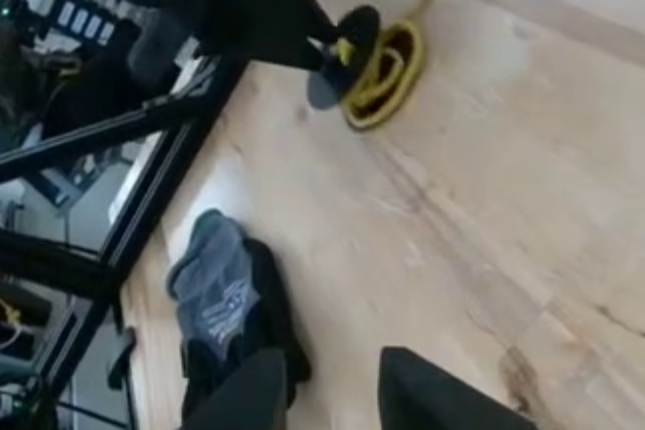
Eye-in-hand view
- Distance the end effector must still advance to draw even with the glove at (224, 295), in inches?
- ~12.6 in.
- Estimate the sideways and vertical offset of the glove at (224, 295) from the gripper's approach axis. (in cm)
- Left by 4.3 cm / down by 11.9 cm.
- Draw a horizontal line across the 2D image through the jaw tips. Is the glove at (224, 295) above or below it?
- Above.
